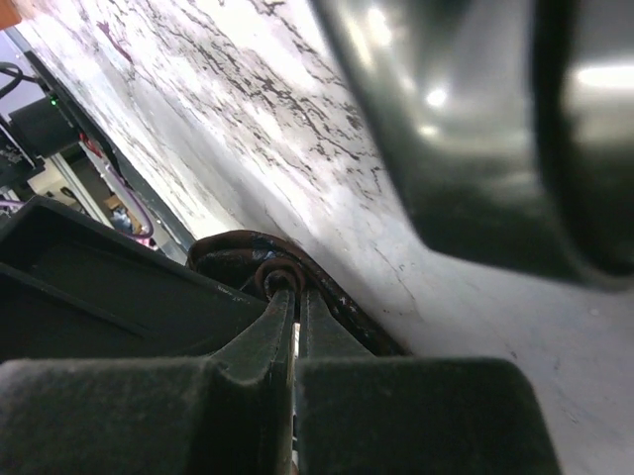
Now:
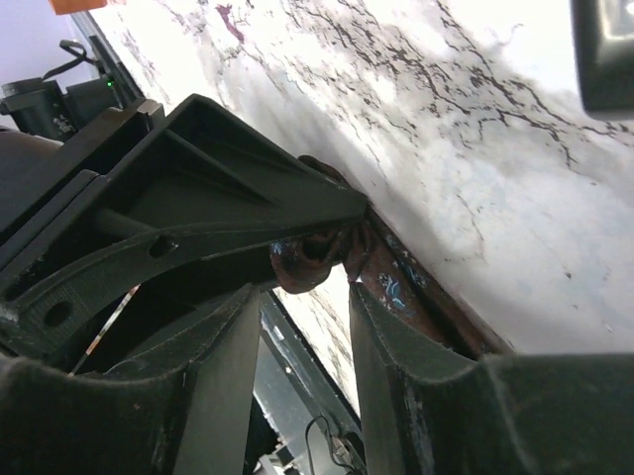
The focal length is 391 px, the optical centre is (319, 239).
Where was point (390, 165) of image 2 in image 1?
[302, 207]
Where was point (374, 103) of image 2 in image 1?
[264, 138]
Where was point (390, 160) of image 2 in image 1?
[300, 202]
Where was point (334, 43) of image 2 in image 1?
[205, 68]
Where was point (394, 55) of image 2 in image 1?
[263, 85]
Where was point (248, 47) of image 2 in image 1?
[139, 69]
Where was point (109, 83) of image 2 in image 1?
[53, 102]
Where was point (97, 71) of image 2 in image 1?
[41, 89]
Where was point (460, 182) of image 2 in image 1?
[373, 235]
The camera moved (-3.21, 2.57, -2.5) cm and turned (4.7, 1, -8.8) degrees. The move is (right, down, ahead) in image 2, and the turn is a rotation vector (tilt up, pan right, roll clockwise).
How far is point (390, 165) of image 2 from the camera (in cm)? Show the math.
Match in image 1: (302, 207)
Lens distortion: small
With the camera's turn undone = (302, 207) rotated by (-4.7, -1, 8.8) degrees = (298, 236)
Parallax in x = 298 - 390 = -92 px
Pixels from centre = 298 - 319 = -21 px
Depth = (focal length · move right - pixels from centre · move ahead) / parallax = (391 · (-3.21) - (-21) · (-2.5)) / (-92) = (-1255.11 - 52.5) / (-92) = -1307.61 / (-92) = 14.2 cm
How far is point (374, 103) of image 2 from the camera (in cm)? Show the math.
Match in image 1: (264, 138)
Lens distortion: small
With the camera's turn undone = (264, 138) rotated by (-4.7, -1, 8.8) degrees = (272, 164)
Parallax in x = 272 - 374 = -102 px
Pixels from centre = 272 - 319 = -47 px
Depth = (focal length · move right - pixels from centre · move ahead) / parallax = (391 · (-3.21) - (-47) · (-2.5)) / (-102) = (-1255.11 - 117.5) / (-102) = -1372.61 / (-102) = 13.5 cm
